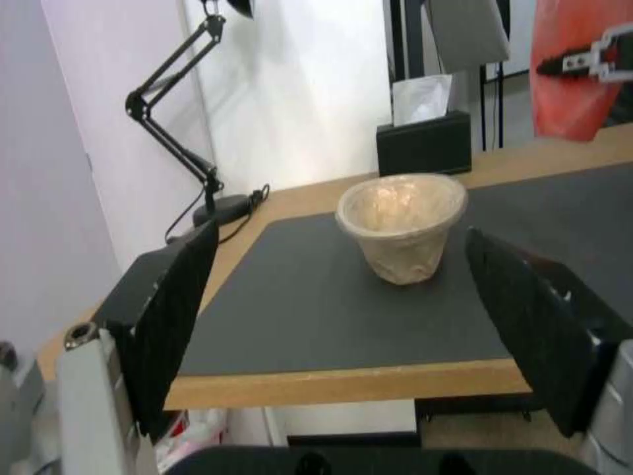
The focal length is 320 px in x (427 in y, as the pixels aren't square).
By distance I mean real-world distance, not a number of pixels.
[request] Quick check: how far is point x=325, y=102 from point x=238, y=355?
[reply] 25.5 in.
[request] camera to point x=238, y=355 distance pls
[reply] 13.7 in.
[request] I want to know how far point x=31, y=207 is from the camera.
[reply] 32.1 in.
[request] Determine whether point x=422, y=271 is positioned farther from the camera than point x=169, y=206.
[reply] No.
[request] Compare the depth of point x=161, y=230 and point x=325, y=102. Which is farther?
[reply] Point x=161, y=230.
